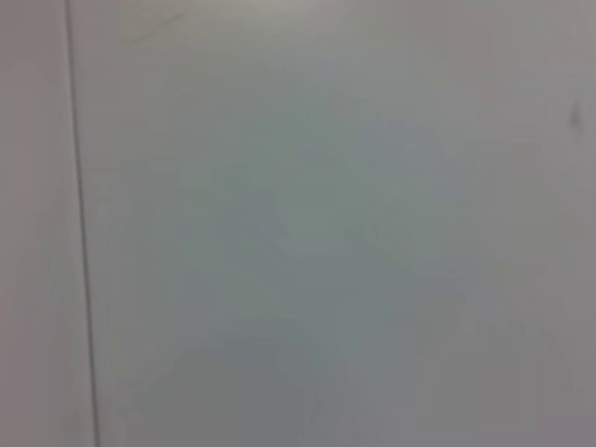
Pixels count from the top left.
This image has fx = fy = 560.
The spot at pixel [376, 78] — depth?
Looks like 0.324m.
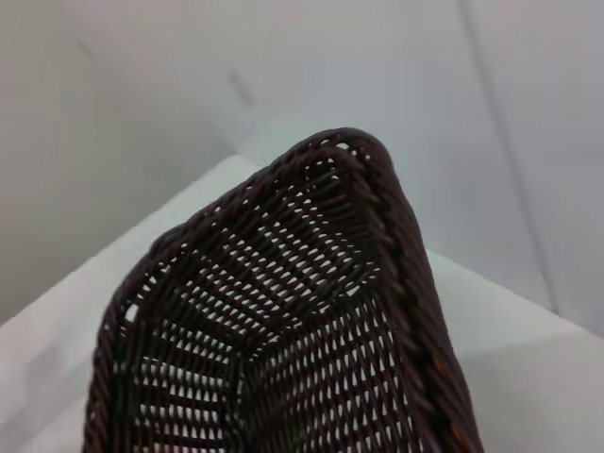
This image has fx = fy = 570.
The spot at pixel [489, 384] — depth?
Looks like 0.437m.
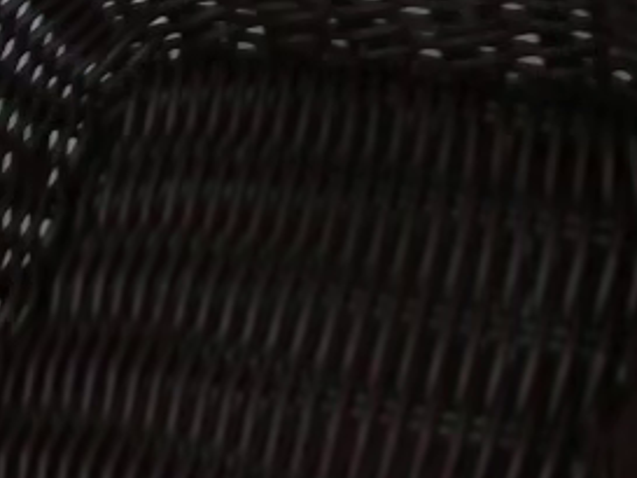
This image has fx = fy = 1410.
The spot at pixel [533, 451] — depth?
Looks like 0.311m.
